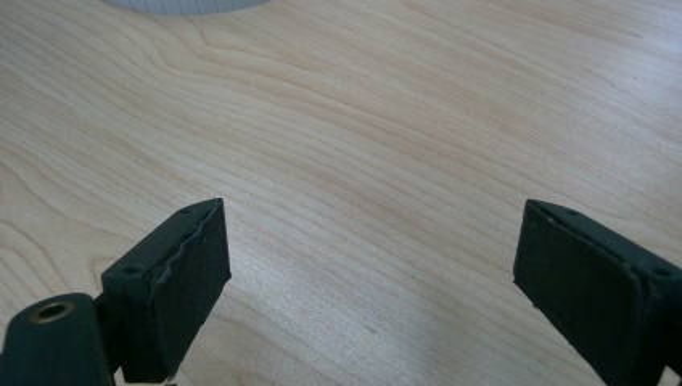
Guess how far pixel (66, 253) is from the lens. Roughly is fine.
125 millimetres from the camera.
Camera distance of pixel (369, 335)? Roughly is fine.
About 116 millimetres.
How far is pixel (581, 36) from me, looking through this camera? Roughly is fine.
218 millimetres or so.
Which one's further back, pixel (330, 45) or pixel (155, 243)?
Pixel (330, 45) is deeper.
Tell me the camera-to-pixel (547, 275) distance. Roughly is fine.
Pixel (547, 275) sits about 83 millimetres away.
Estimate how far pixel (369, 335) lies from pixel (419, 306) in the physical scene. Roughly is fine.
Around 20 millimetres, point to point.
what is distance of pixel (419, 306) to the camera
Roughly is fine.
Its depth is about 122 millimetres.
